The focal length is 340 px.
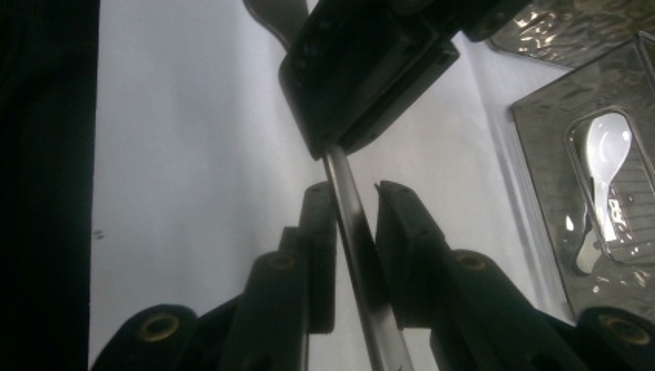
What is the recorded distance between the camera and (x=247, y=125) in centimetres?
14.2

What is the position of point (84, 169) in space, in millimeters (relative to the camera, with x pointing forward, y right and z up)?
(112, -81, 5)

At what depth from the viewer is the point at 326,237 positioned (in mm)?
74

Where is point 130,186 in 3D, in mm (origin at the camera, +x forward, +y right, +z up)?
(116, -68, 0)

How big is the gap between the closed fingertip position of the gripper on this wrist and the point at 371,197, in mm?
51

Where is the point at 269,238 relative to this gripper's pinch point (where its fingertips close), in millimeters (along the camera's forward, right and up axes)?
(21, -32, -15)

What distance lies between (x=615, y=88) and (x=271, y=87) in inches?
7.21

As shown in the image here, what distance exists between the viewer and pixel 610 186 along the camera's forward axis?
0.599 feet

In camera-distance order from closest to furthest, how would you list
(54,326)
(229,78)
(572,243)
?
(54,326)
(229,78)
(572,243)

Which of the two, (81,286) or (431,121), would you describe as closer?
(81,286)

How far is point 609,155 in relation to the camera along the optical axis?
0.183 m

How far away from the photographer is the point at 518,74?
0.257 meters

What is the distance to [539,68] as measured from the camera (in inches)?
10.87

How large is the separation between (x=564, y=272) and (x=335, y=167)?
19.7 centimetres

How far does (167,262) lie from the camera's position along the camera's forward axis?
0.376 feet

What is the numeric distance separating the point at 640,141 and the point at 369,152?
0.139m

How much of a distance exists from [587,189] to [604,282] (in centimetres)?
5.2

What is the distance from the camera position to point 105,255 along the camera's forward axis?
10.7cm

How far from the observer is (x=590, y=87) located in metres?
0.190

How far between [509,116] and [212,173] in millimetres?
207

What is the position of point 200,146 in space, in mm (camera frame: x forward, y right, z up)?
(131, -49, 15)

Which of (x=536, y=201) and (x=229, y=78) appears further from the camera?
(x=536, y=201)

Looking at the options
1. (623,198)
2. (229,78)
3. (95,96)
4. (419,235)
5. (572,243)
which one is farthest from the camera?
(572,243)

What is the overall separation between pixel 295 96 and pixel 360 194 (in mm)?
81

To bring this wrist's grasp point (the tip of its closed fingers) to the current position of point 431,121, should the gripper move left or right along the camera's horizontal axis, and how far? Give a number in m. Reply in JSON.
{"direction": "right", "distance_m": 0.053}

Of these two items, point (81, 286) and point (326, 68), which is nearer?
point (326, 68)

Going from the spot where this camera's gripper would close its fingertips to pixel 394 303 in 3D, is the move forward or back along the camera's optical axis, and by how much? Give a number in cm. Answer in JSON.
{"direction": "back", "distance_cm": 3.8}
